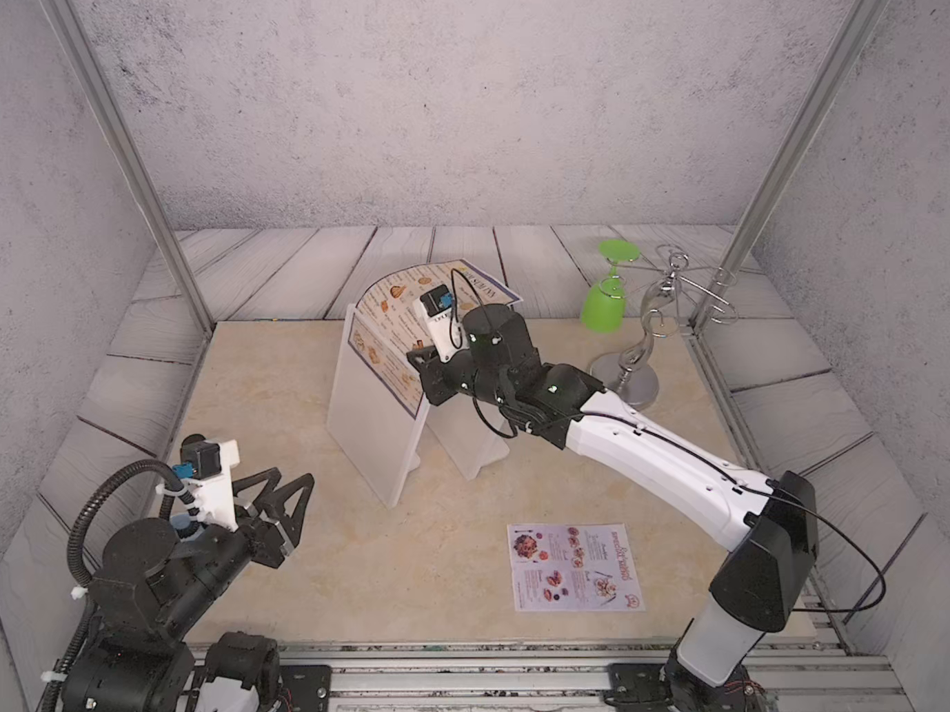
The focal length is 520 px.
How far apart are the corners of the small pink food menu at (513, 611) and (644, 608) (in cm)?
21.0
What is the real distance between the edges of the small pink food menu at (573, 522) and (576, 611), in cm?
14.3
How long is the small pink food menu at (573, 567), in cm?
21.4
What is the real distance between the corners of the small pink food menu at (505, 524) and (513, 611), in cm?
13.9
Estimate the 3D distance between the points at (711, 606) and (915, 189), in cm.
64.6
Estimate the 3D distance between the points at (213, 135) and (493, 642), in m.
0.982
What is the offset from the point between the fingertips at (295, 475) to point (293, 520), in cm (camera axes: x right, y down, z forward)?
0.9, 3.8, -4.7
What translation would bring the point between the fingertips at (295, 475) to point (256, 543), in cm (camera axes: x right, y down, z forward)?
-1.7, 4.8, -9.2
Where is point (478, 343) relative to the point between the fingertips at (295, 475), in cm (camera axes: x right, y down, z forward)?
21.3, -15.6, -4.5
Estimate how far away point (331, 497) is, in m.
0.955
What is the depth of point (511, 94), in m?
0.887
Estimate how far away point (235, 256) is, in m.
1.134
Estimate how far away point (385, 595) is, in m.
0.844
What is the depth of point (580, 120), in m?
0.918
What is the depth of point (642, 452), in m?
0.501
